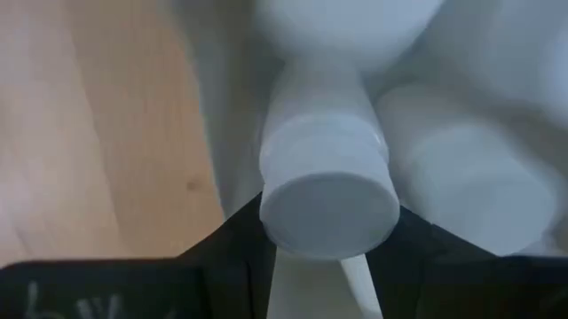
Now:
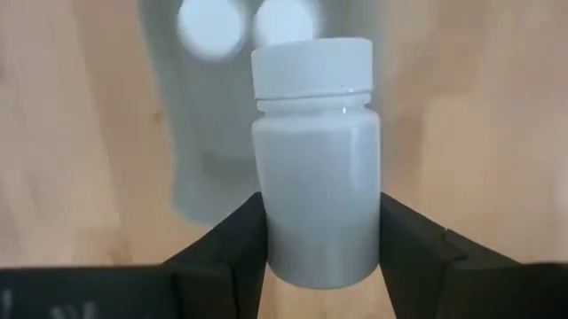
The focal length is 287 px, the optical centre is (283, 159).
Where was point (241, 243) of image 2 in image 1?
on the gripper
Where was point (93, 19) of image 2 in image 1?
[106, 71]
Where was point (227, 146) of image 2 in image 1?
hidden
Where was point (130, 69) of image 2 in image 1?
[155, 142]
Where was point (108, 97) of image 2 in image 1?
[123, 170]
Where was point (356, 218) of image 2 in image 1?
moved
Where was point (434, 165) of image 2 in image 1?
hidden
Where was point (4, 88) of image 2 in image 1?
out of view
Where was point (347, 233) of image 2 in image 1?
moved
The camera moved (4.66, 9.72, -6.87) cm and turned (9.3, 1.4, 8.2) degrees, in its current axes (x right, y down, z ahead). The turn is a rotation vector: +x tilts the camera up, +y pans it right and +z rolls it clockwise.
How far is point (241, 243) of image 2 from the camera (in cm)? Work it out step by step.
Same point in image 1: it moves with the camera, so can't triangulate
Estimated depth ~ 7.0 cm
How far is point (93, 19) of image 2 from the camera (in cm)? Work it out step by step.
Same point in image 1: (106, 71)
Lens distortion: small
Corrected for the turn = (106, 71) rotated by (-9.3, -1.4, -8.2) degrees = (94, 145)
Parallax in y = 145 - 19 = 126 px
Pixels from centre = 145 - 159 = -14 px
Depth = (focal length * move down - pixels from centre * move ahead) / parallax = (287 * 9.72 - (-14) * (-6.87)) / 126 = (2789.64 - 96.18) / 126 = 2693.46 / 126 = 21.4 cm
